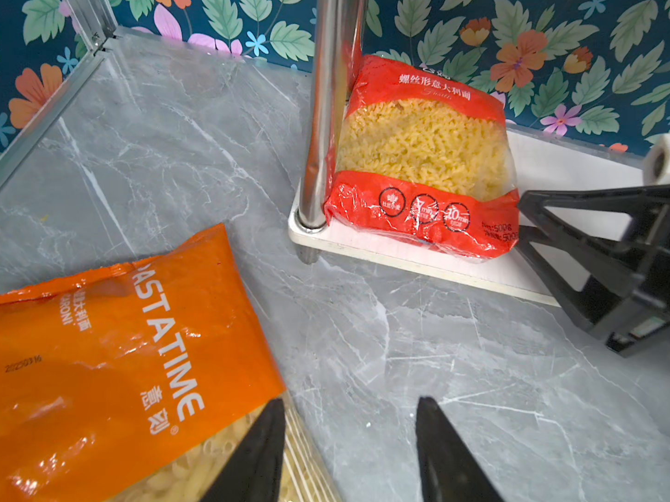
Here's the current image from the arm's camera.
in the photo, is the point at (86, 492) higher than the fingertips No.
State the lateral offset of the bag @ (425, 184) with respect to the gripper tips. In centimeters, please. About 6.0cm to the right.
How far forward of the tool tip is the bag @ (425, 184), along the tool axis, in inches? 7.0in along the approach axis.
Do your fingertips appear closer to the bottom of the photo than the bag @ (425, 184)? Yes.
